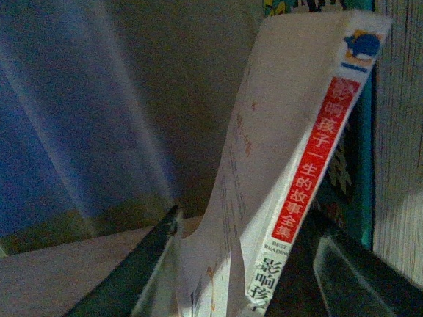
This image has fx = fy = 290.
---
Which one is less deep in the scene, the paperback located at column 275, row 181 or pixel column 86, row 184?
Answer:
The paperback located at column 275, row 181.
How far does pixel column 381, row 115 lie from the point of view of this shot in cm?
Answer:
8.7 centimeters.
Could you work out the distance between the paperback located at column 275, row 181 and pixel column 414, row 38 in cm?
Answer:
5.6 centimeters.
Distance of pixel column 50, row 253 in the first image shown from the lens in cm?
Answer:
37.3 centimeters.
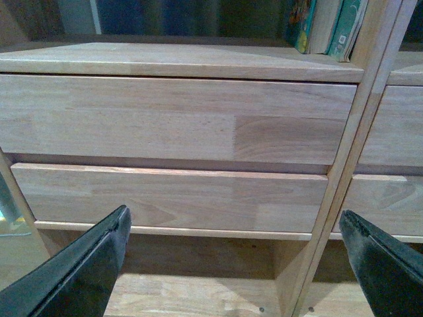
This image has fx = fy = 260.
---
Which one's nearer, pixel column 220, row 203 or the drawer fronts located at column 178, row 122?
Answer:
The drawer fronts located at column 178, row 122.
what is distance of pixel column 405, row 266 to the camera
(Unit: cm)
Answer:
7.1 centimeters.
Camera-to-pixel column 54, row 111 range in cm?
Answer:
40.4 centimeters.
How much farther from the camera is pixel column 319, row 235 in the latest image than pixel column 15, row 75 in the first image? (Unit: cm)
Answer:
15.1 centimeters.
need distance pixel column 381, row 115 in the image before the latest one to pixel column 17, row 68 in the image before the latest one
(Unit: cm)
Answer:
42.2 centimeters.
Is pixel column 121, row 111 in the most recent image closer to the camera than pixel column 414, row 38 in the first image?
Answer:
Nope.
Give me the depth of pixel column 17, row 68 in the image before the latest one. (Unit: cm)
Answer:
37.0 centimeters.
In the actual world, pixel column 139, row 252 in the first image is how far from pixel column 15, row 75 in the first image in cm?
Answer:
40.0 centimeters.
